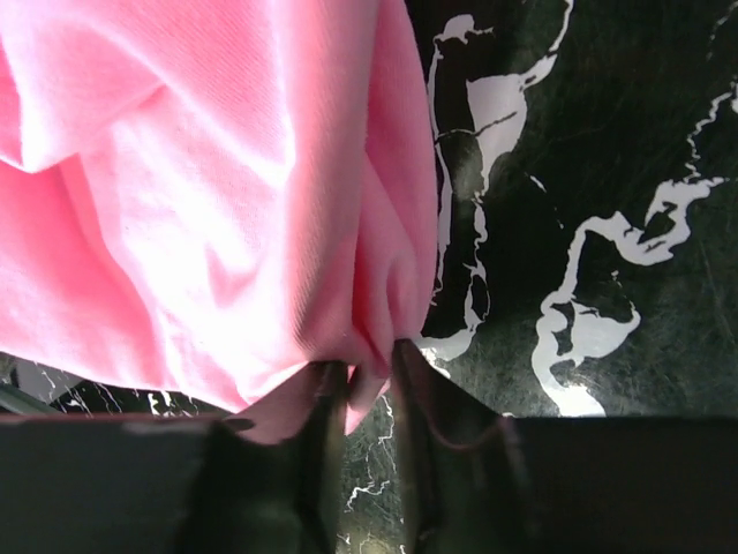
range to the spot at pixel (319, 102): 92 mm
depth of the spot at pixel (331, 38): 87 mm
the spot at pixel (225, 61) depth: 101 mm
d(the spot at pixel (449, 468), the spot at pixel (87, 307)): 181 mm
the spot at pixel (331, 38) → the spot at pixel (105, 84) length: 70 mm
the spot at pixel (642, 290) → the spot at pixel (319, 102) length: 86 mm
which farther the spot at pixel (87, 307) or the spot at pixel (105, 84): the spot at pixel (87, 307)
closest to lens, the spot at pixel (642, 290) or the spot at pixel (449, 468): the spot at pixel (449, 468)
